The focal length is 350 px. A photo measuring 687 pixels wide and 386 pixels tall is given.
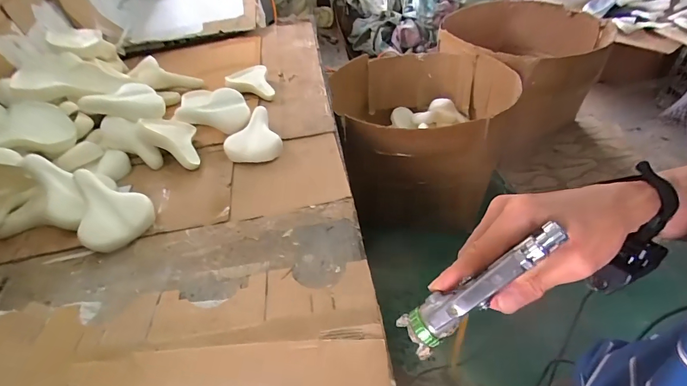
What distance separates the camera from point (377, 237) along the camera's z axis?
177.7 centimetres

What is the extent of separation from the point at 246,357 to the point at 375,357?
0.774 ft

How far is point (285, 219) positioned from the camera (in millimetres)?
1002

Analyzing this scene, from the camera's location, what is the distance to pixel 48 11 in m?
1.740

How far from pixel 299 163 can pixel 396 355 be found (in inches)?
33.38

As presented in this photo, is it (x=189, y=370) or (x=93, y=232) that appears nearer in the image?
(x=189, y=370)

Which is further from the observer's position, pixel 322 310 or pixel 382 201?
pixel 382 201

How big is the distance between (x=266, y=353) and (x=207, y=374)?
0.379ft

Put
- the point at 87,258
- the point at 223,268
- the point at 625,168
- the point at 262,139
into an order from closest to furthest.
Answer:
the point at 223,268 < the point at 87,258 < the point at 262,139 < the point at 625,168

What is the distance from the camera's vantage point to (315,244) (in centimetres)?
90.4

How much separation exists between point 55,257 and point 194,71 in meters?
1.515

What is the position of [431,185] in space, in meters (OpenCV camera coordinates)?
(0.405, -0.036, 1.620)

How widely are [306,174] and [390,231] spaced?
69.5 centimetres

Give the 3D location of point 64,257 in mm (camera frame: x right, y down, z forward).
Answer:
(-783, 181, 991)

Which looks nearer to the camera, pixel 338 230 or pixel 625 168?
pixel 338 230

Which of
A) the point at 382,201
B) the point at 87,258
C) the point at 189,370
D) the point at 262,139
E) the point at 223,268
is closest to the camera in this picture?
the point at 189,370

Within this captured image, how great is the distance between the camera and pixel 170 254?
0.947m

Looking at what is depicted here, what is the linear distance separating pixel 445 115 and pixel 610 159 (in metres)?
1.095

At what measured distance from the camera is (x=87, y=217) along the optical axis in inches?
37.92

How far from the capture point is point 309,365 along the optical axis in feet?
2.051

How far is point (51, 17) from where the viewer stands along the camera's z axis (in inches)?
69.12

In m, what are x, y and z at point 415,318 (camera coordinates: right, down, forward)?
(0.056, 0.097, 0.273)

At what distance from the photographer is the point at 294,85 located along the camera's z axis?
1.643m
